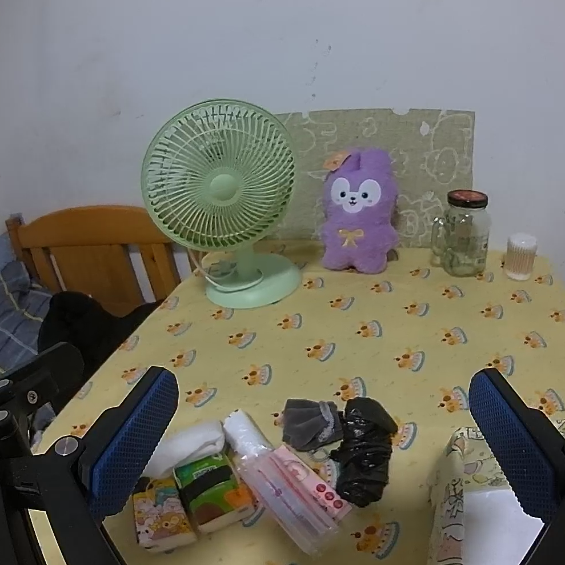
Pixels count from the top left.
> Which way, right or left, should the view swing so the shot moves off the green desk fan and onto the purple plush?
right
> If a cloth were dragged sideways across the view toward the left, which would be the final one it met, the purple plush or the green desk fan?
the green desk fan
